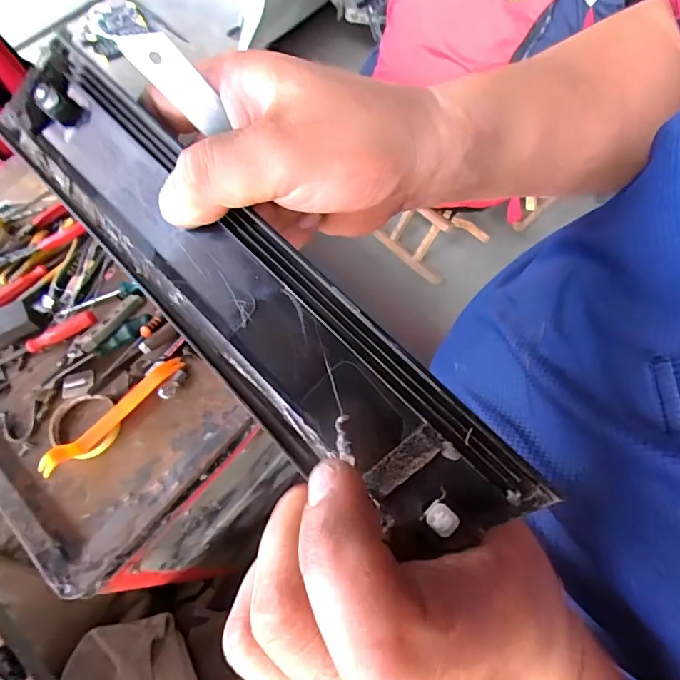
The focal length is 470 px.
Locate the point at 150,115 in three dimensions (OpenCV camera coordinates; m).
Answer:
(-0.086, -0.102, 0.212)

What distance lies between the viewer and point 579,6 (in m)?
0.87

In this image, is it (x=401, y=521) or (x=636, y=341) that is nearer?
(x=401, y=521)

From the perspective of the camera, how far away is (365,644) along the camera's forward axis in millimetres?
98

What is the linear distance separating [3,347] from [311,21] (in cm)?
150.0

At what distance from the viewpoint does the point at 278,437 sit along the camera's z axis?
0.18 metres

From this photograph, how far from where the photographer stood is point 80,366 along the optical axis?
644 millimetres

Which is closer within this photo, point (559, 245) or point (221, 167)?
point (221, 167)

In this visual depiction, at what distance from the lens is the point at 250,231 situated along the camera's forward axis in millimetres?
194

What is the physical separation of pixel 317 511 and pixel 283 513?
0.068ft

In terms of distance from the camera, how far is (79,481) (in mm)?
596

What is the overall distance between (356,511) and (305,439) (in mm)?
64

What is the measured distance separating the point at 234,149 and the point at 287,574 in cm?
14.1

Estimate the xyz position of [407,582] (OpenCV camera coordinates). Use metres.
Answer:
(0.015, 0.054, 0.108)

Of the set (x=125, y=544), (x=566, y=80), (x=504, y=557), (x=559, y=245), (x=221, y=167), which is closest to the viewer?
(x=504, y=557)

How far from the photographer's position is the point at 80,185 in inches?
8.83

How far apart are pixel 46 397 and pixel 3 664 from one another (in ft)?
1.06

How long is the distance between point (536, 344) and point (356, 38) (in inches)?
77.36

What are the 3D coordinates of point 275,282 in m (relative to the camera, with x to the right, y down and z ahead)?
(-0.026, -0.024, 0.190)

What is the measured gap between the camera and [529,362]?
0.24 metres

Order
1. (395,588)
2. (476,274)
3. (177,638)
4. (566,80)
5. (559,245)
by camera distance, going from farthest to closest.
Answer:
(177,638), (476,274), (559,245), (566,80), (395,588)

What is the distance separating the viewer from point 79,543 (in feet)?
1.85

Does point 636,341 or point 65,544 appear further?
point 65,544
